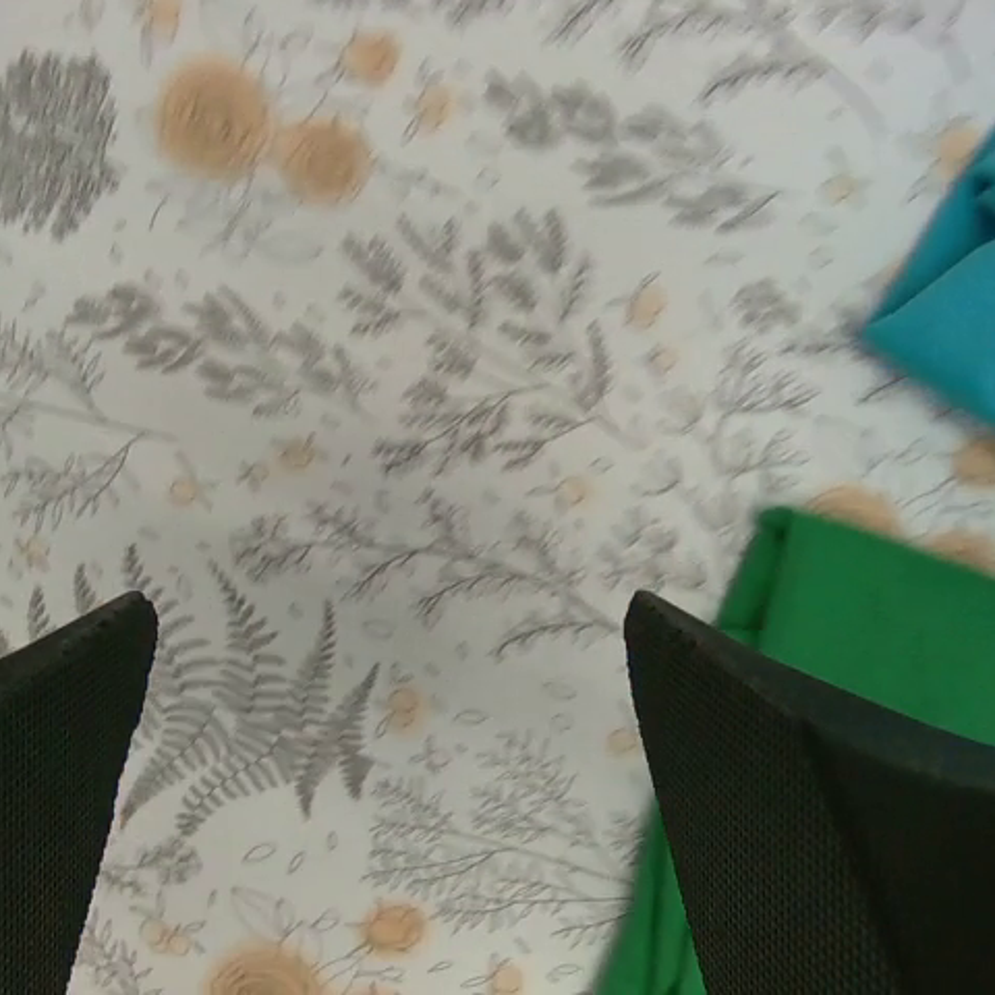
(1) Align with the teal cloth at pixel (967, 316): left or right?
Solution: That's right.
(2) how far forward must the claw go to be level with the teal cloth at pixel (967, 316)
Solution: 12.5 cm more.
